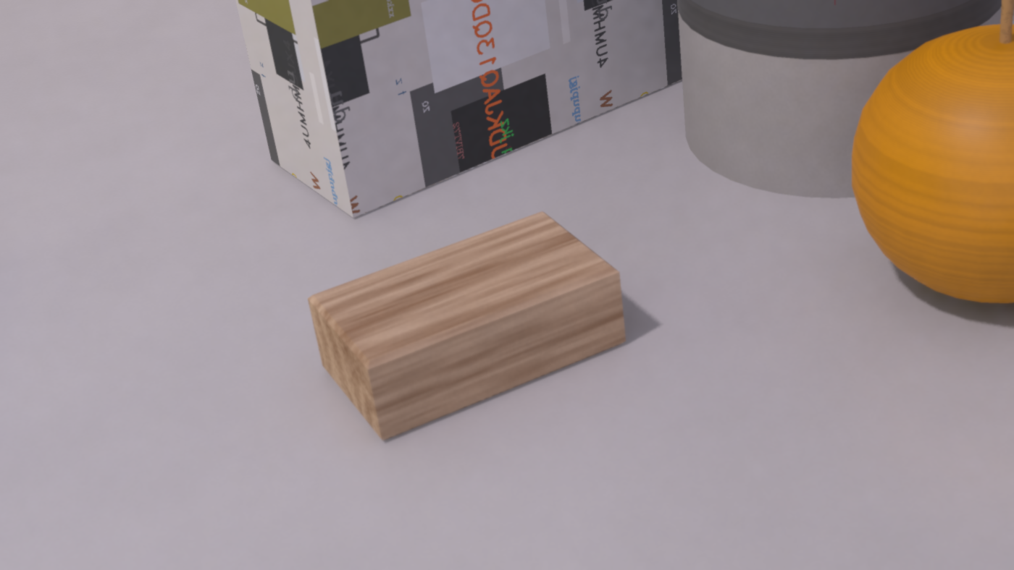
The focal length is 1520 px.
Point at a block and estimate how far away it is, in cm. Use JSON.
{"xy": [466, 322], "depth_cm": 33.4}
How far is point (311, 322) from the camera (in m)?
0.38
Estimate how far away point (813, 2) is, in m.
0.38
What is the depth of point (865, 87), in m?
0.39
